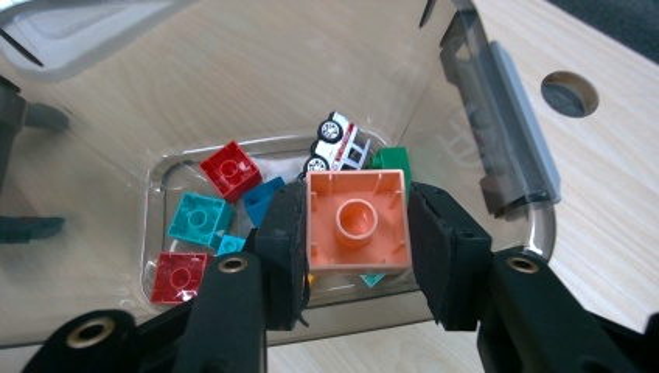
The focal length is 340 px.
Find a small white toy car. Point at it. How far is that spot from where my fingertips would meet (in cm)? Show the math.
Where the fingertips would meet: pixel (355, 206), depth ≈ 11.2 cm
Small white toy car: pixel (339, 154), depth ≈ 22.8 cm
Ahead = object depth − fingertip depth = 22.8 − 11.2 = 11.6 cm
Right of the fingertips ≈ -0.2 cm
Down from the fingertips ≈ -2.8 cm
Distance = √(ahead² + right² + down²) = √(11.6² + (-0.2)² + (-2.8)²) = 11.9 cm
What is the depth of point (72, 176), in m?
0.271
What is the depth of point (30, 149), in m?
0.280
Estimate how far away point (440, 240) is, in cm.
7.6
